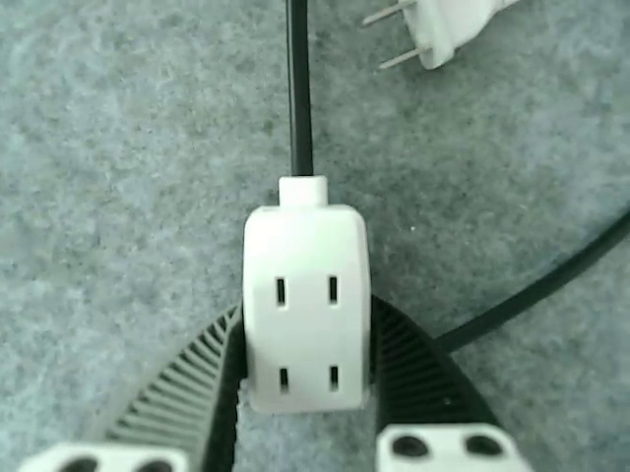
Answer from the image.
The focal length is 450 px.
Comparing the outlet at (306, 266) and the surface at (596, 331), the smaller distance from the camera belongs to the outlet at (306, 266).
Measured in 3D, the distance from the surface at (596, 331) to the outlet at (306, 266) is 10.1cm.
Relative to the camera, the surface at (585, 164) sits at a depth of 13.5cm.
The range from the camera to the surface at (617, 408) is 14.2cm.
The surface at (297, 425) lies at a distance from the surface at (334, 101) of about 9.8cm.
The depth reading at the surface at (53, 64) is 12.5cm.
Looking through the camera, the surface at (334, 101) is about 13.1cm away.
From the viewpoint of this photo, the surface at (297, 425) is 13.6cm away.
